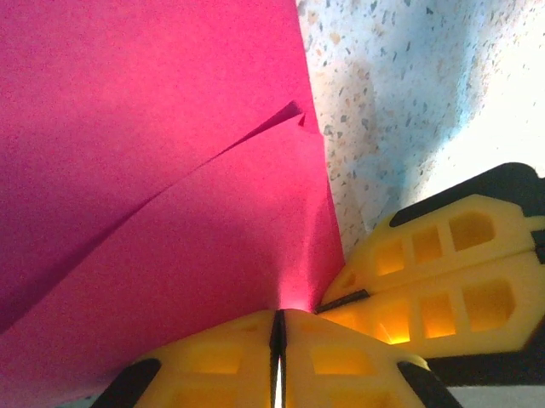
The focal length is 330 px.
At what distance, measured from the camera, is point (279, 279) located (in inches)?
3.42

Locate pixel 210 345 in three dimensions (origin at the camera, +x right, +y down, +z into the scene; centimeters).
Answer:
(-1.3, 3.0, 6.9)

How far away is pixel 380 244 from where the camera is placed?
10.3cm

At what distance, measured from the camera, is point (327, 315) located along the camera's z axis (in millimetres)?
101

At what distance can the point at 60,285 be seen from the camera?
5.0 centimetres

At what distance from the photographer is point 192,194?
0.197 feet

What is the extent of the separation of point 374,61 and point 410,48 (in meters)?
0.02

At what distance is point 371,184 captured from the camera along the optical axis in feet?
0.34

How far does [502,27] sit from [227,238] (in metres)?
0.14

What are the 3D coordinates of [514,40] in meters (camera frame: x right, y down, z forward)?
(0.103, -0.069, 0.139)

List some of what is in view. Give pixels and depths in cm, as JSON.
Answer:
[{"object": "paper", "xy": [153, 170], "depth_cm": 5.4}]

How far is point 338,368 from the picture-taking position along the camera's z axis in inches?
2.78

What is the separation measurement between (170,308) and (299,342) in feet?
0.09

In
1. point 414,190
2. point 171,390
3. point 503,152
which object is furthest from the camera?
point 503,152

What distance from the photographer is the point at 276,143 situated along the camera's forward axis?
0.226 ft

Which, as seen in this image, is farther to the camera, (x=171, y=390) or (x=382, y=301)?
(x=382, y=301)

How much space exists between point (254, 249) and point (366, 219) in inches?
1.90

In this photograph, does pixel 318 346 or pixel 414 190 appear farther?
pixel 414 190
